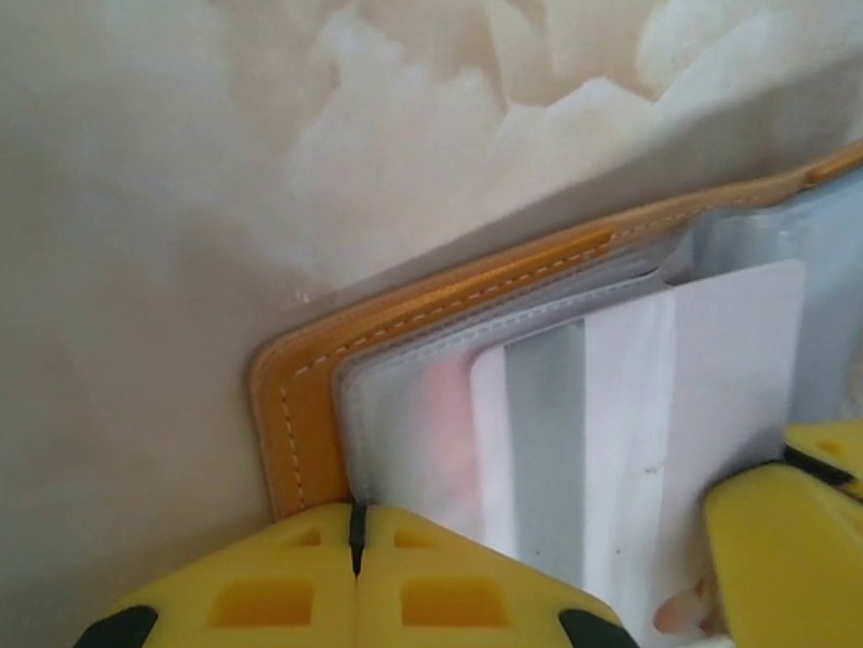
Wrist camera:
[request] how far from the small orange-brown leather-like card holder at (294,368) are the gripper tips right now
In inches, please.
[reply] 1.3
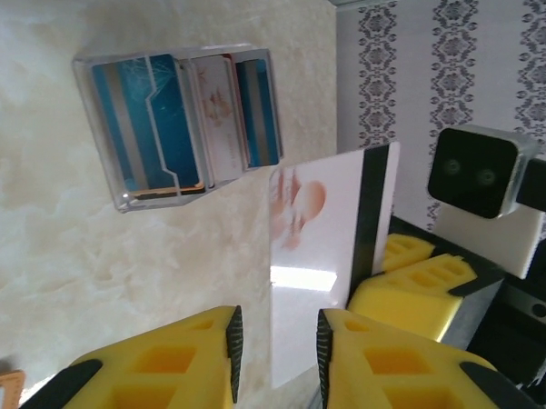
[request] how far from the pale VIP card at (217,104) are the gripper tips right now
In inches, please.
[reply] 7.9
